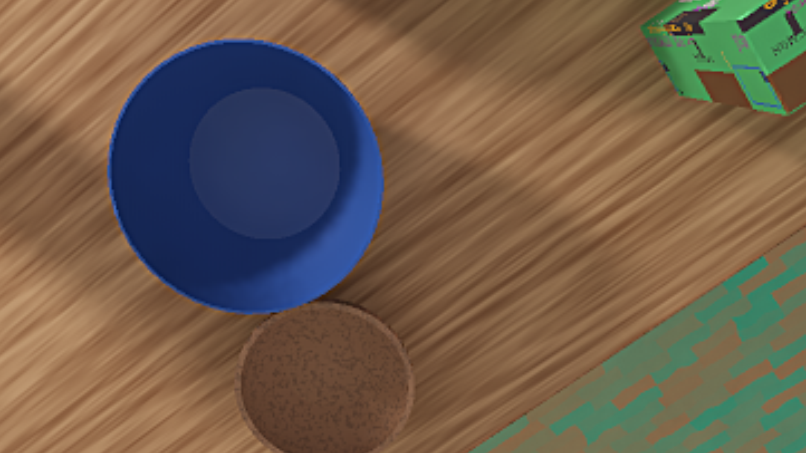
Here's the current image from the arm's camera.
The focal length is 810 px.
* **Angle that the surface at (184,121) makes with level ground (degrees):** 55
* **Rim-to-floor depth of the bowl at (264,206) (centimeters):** 5.1
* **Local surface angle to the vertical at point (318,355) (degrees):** 90
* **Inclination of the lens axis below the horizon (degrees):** 78
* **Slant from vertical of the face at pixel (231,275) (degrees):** 23
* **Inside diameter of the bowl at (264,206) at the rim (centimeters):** 11.5
